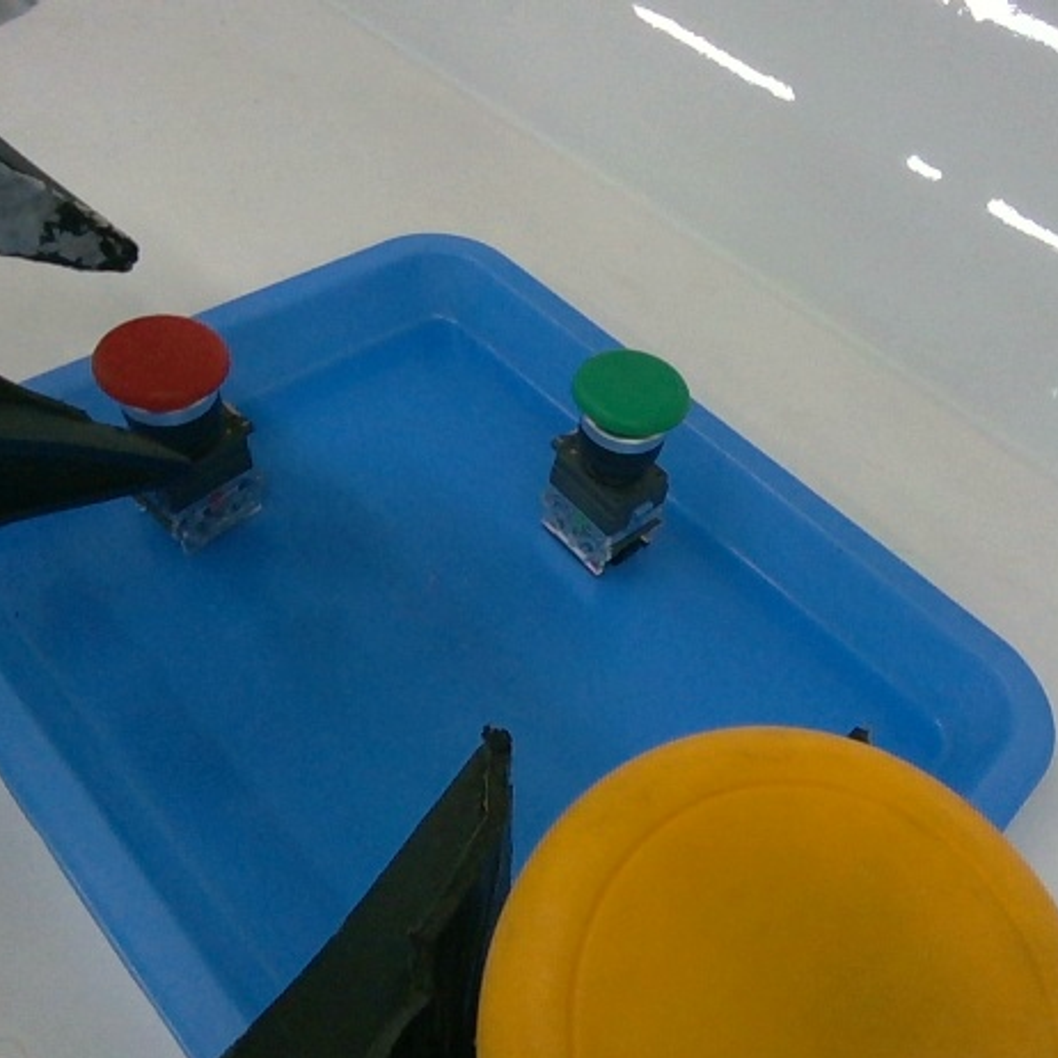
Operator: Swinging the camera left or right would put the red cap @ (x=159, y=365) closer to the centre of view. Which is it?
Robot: left
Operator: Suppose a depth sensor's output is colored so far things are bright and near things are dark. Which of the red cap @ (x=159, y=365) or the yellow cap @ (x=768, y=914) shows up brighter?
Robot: the red cap
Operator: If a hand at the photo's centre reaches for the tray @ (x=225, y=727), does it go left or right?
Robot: left
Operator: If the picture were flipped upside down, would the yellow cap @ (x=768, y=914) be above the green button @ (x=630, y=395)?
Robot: yes
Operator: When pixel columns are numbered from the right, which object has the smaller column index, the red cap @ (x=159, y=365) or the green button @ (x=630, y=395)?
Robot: the green button
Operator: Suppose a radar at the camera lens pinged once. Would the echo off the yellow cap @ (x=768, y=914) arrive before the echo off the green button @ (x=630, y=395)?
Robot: yes
